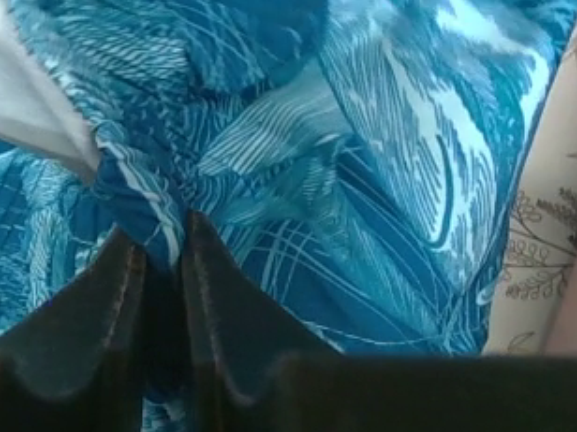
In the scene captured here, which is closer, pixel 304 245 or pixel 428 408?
pixel 428 408

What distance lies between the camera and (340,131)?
16.3cm

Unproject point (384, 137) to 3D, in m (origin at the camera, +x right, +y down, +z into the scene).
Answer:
(0.020, -0.017, 0.161)

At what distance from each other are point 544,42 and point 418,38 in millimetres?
26

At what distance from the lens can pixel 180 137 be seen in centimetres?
15.8

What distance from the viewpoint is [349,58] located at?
0.17 metres

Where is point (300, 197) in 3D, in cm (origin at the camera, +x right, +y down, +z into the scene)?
(0.2, -0.4, 16.2)

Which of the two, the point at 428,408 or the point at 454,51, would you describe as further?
the point at 454,51

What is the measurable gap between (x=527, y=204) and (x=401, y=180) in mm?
71

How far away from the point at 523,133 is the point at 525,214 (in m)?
0.06

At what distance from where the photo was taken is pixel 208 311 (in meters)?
0.10

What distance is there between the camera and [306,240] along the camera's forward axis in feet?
0.52

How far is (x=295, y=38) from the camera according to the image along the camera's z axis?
6.66 inches

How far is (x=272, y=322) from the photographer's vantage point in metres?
0.09

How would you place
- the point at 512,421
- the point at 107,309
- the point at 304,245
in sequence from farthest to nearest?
the point at 304,245
the point at 107,309
the point at 512,421

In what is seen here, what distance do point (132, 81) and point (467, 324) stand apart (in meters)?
0.09

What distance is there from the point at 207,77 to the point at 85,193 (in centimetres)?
6.0

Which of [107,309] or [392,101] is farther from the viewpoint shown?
[392,101]

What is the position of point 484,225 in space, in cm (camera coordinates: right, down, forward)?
(4.0, 0.1, 16.3)

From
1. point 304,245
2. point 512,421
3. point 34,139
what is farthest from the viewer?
point 34,139

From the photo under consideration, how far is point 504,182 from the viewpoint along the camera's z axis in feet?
0.54

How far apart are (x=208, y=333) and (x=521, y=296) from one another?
156 millimetres

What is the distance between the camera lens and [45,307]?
92 mm
